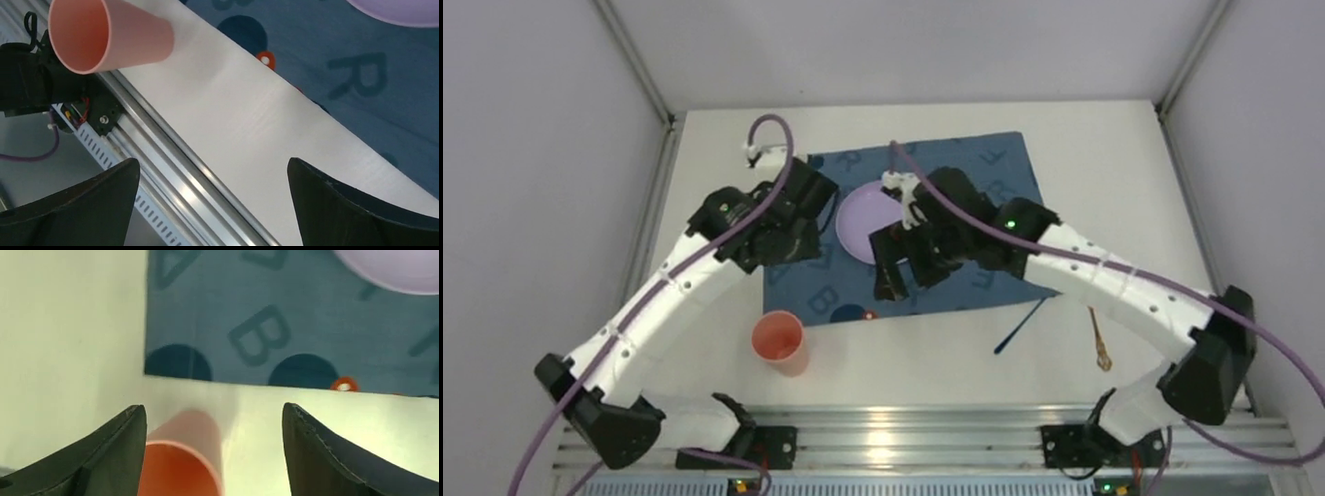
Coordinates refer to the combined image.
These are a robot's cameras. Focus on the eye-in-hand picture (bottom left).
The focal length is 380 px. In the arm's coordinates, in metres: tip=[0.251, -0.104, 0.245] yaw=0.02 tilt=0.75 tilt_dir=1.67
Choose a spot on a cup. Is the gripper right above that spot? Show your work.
Cup: pixel (177, 492)
Where the gripper would land: (234, 354)
Offset right in the image ≈ -0.049 m
Offset up in the image ≈ -0.116 m
Image right, in the arm's axes = (cos(yaw), sin(yaw)) = (cos(0.02), sin(0.02)) = (1.000, 0.020)
Image up, in the arm's axes = (-sin(yaw), cos(yaw)) = (-0.020, 1.000)
Move = offset right × image right + offset up × image up = -0.049 × (1.000, 0.020) + (-0.116) × (-0.020, 1.000) = (-0.047, -0.117) m
New position = tip + move = (0.251, -0.104) + (-0.047, -0.117) = (0.204, -0.221) m
Distance to move = √((-0.047)² + (-0.117)²) = 0.126 m
Lined up (within 0.02 m)? 0.126 ≥ 0.02, so no
